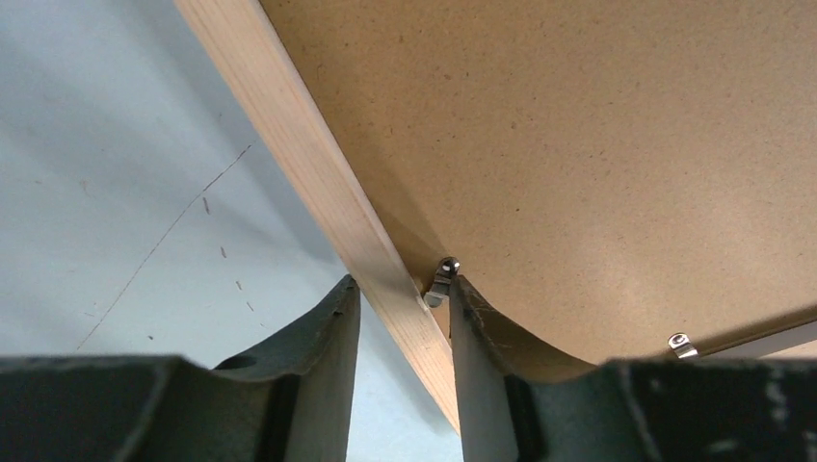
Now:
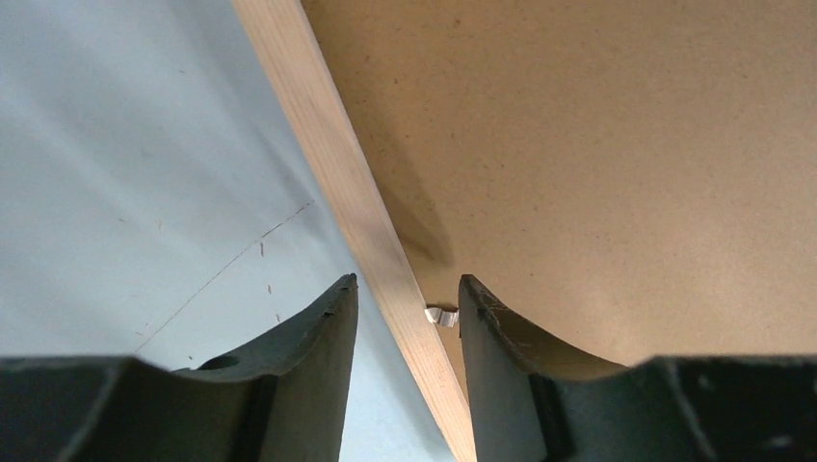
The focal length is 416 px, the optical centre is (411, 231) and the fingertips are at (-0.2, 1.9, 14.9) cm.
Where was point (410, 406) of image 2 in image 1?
[403, 378]
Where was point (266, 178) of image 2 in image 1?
[194, 120]
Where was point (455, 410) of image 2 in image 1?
[453, 387]
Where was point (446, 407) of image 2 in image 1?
[444, 384]
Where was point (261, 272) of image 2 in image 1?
[210, 232]
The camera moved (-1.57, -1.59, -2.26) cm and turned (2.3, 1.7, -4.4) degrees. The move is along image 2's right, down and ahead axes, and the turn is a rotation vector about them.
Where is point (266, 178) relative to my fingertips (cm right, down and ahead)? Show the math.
Same point in image 1: (194, 120)
Lens distortion: small
Without the rotation = (194, 120) rotated by (-2.3, -1.7, 4.4) degrees = (189, 119)
Parallax in x = 189 − 266 = -77 px
Pixels from centre = 189 − 411 = -222 px
Depth = (focal length × move right − pixels from centre × move ahead) / parallax = (416 × (-1.57) − (-222) × (-2.26)) / (-77) = (-653.12 − 501.72) / (-77) = -1154.84 / (-77) = 15.0 cm
Right of the camera = (x − centre x) × depth / focal length = (266 − 411) × 15.0 / 416 = -5.2 cm
Down from the camera = (y − centre y) × depth / focal length = (178 − 231) × 15.0 / 416 = -1.9 cm
From the fingertips = (right, down, depth) − fingertips = (-5.2, -1.9, 15.0) − (-0.2, 1.9, 14.9) = (-5.0, -3.8, 0.1) cm
If I closed now, would that point be between the fingertips? no
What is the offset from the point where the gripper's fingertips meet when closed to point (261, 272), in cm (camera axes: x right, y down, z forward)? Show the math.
Same point in image 1: (210, 232)
Lens distortion: small
Without the rotation = (210, 232) rotated by (-2.3, -1.7, 4.4) degrees = (194, 233)
Parallax in x = 194 − 261 = -67 px
Pixels from centre = 194 − 411 = -217 px
Depth = (focal length × move right − pixels from centre × move ahead) / parallax = (416 × (-1.57) − (-217) × (-2.26)) / (-67) = (-653.12 − 490.42) / (-67) = -1143.54 / (-67) = 17.1 cm
Right of the camera = (x − centre x) × depth / focal length = (261 − 411) × 17.1 / 416 = -6.2 cm
Down from the camera = (y − centre y) × depth / focal length = (272 − 231) × 17.1 / 416 = 1.7 cm
From the fingertips = (right, down, depth) − fingertips = (-6.2, 1.7, 17.1) − (-0.2, 1.9, 14.9) = (-6.0, -0.2, 2.2) cm
If I closed now, would that point be between the fingertips? no
